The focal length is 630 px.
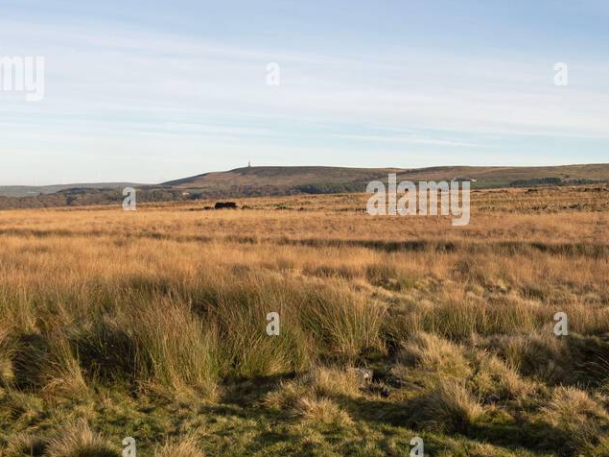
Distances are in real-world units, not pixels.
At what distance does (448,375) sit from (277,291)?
11.4ft

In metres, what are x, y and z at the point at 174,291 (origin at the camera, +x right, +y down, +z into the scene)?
(-1.92, 0.97, 10.17)

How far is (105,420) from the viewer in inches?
254

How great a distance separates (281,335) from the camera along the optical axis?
8.19 meters

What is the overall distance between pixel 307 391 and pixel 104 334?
295cm

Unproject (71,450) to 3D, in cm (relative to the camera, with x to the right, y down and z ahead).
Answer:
(-178, 175, 533)

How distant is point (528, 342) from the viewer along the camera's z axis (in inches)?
307

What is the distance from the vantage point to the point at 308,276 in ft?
45.6

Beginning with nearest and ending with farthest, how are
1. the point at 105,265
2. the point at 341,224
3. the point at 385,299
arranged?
the point at 385,299 < the point at 105,265 < the point at 341,224

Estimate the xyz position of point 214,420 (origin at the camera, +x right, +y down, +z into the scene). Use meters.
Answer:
(-0.83, 1.85, 6.28)

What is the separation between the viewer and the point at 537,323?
30.8 ft

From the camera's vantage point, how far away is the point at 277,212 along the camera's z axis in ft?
201

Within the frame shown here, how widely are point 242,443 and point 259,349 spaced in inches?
86.3

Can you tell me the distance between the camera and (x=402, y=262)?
16.6 m

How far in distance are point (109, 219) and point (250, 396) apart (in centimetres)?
4563

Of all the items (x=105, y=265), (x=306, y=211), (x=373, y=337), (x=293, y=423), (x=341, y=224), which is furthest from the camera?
(x=306, y=211)

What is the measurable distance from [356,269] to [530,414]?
31.9ft

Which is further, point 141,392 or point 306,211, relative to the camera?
point 306,211

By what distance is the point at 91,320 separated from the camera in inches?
367

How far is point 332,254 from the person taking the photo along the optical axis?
763 inches

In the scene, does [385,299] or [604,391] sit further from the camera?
[385,299]

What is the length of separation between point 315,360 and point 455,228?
24.8 metres

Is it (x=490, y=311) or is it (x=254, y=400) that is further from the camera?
(x=490, y=311)
